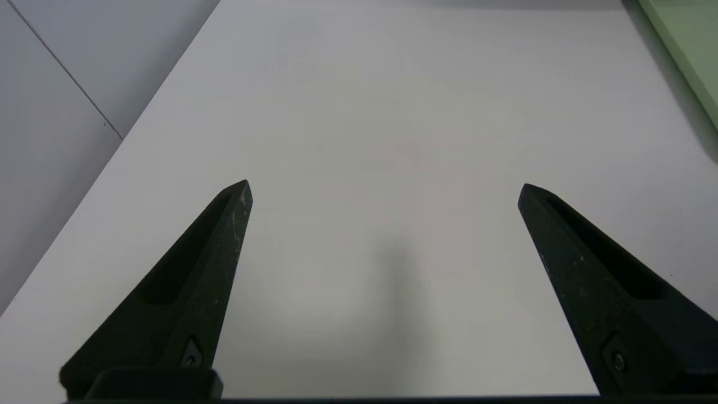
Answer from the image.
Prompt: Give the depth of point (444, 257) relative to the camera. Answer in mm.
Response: 205 mm.

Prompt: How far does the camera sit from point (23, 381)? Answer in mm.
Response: 178 mm.

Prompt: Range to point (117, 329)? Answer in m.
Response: 0.068 m.

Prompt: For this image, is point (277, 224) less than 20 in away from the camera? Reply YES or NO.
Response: YES.

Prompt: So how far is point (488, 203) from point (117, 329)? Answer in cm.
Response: 20.2 cm.

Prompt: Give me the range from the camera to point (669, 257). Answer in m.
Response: 0.197 m.

